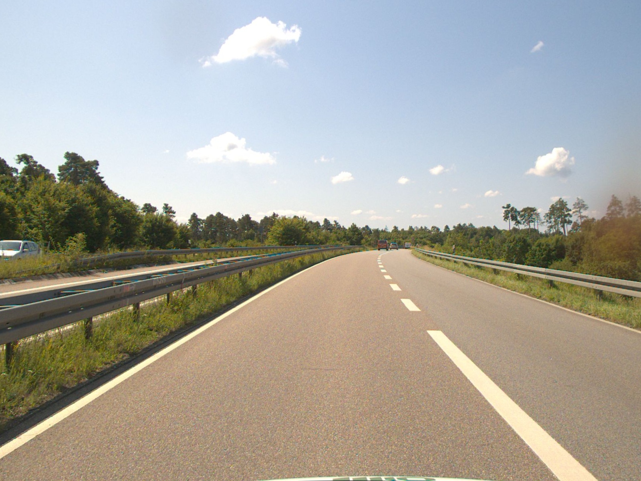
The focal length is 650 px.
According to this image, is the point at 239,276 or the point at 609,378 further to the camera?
the point at 239,276

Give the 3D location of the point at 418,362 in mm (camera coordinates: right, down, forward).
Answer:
(1246, 1483, 8201)

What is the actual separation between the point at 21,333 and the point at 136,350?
8.17 ft

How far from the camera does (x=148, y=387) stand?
6730 millimetres

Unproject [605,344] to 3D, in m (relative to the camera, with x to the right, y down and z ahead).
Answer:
(4.38, 1.53, 9.77)

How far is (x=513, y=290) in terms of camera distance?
2069 cm

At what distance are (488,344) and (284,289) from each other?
1061cm

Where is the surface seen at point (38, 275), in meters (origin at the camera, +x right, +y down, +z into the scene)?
(-9.15, 1.07, 21.43)

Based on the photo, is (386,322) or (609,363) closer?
(609,363)

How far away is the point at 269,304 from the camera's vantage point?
50.3 feet

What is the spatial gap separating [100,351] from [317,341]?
3.12 metres

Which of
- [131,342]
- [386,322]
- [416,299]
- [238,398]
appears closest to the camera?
[238,398]

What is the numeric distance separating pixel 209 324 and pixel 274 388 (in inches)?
199

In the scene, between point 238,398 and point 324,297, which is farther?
point 324,297

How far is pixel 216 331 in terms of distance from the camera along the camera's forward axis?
10.7 meters

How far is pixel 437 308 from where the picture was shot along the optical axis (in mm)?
14956

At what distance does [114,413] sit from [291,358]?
3118mm

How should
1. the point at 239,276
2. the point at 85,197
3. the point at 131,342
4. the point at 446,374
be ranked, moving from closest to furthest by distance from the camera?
the point at 446,374 → the point at 131,342 → the point at 239,276 → the point at 85,197

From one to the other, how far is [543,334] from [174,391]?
265 inches

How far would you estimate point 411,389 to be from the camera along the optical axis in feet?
22.0

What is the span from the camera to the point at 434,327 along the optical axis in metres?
11.6

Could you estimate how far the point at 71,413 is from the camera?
224 inches

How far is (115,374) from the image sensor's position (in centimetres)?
730
